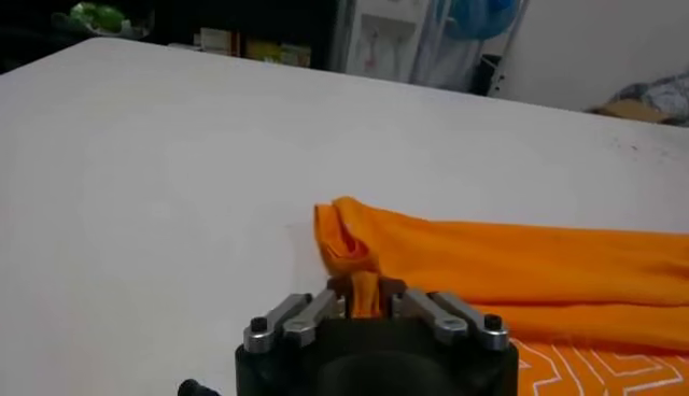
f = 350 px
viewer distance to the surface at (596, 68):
2014 mm
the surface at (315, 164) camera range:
345 mm
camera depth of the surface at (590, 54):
1967 mm
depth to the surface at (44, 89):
374 mm
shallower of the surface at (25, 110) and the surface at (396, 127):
The surface at (25, 110)
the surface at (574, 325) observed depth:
241 mm
